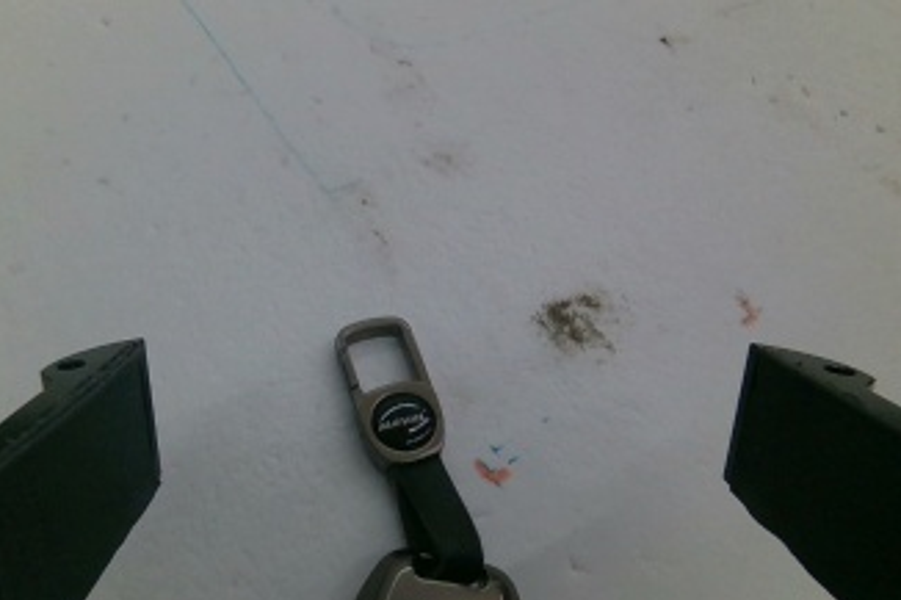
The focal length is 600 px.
Query: Across, is the key clip located at (399, 421) bigger than 0.8 centimeters? Answer yes or no.
Result: yes
Query: Give me the depth of the key clip located at (399, 421). (Unit: cm)
Result: 14.8
